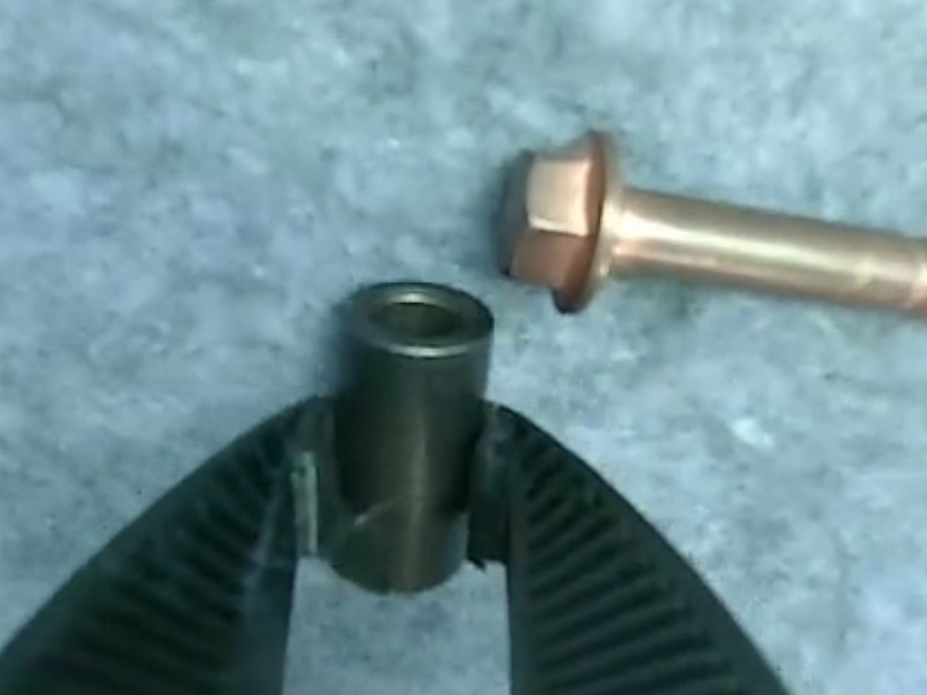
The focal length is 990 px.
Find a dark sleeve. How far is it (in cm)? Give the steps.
Location: (413, 404)
Opposite edges: (381, 589), (422, 283)
Span in the image = √((422 − 381)² + (589 − 283)²) = 309 px
Physical span ≈ 3.6 cm
Distance = focal length × physical span / span in the image = 990 × 3.6 / 309 = 11.5 cm
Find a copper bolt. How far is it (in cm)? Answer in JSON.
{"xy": [778, 254], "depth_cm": 11.0}
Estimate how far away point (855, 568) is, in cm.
14.0
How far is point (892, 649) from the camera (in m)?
0.146
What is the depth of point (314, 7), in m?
0.110
